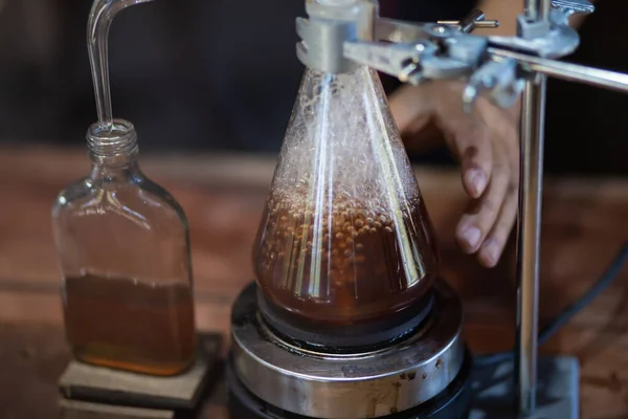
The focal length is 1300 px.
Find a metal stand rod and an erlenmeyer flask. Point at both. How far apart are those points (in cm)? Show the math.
Metal stand rod: pixel (529, 238), depth ≈ 75.6 cm
Erlenmeyer flask: pixel (344, 210), depth ≈ 73.1 cm
Offset across the image ≈ 10.9 cm
Depth offset = 75.6 - 73.1 = 2.5 cm
Total distance = √(offset across the image² + depth offset²) = √(10.9² + 2.5²) = 11.2 cm
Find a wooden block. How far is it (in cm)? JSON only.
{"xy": [142, 384], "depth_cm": 84.3}
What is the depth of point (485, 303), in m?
0.928
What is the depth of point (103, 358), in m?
0.854
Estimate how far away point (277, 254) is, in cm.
75.0
